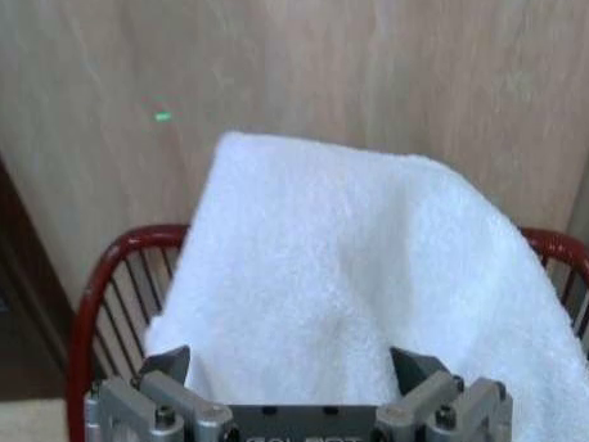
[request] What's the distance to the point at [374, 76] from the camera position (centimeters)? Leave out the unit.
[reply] 33.0
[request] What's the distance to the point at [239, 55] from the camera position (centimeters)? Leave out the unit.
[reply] 31.7
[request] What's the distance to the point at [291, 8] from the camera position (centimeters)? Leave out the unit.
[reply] 30.3
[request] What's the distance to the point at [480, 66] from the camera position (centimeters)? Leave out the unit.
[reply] 33.1
